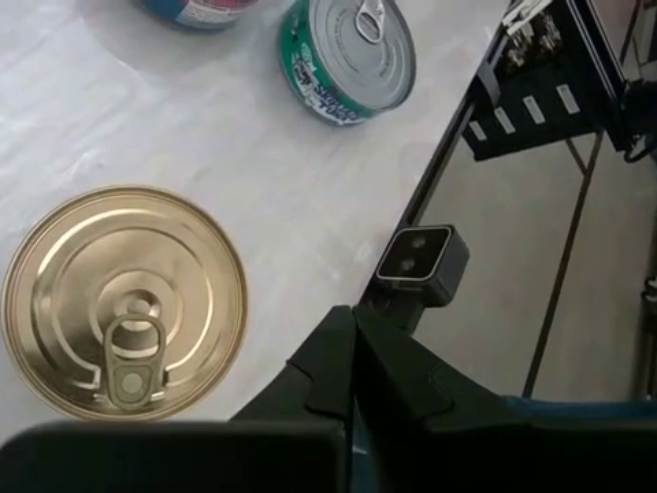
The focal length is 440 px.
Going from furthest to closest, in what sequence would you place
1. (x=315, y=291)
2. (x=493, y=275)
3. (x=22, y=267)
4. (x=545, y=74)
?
(x=493, y=275)
(x=545, y=74)
(x=315, y=291)
(x=22, y=267)

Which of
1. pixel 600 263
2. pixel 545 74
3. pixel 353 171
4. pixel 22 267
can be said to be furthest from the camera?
pixel 600 263

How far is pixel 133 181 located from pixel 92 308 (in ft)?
0.251

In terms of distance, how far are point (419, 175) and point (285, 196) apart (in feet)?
0.411

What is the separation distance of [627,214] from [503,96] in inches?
116.57

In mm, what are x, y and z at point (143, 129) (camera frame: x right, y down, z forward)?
(-89, -56, 209)

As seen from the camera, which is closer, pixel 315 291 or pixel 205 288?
pixel 205 288

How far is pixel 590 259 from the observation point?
8.533 feet

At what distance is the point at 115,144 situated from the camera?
0.654ft

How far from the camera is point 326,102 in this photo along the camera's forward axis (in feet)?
0.848

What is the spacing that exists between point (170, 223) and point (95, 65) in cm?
9.2

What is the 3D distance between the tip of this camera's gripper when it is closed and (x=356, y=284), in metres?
0.176

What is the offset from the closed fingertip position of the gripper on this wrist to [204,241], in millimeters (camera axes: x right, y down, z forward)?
(-54, -22, 66)

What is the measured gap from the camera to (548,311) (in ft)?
7.285

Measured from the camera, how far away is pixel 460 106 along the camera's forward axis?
1.314ft

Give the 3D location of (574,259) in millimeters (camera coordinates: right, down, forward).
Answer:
(1328, 71, 2465)

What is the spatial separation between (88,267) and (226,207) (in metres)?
0.094

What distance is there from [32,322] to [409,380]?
0.417ft

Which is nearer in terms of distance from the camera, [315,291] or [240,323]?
[240,323]

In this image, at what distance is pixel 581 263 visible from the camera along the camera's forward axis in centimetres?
250.8

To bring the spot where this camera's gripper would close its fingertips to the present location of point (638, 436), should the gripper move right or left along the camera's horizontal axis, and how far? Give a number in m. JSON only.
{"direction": "right", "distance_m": 0.020}

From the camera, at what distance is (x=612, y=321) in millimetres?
2699

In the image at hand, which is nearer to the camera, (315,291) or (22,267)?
(22,267)

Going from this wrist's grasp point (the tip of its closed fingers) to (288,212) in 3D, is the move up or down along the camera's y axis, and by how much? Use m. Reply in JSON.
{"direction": "up", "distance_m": 0.040}

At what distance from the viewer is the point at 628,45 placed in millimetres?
3466

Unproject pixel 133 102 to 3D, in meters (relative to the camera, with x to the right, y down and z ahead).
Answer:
(-0.093, -0.069, 0.207)

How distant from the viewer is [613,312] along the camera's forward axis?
272.5cm
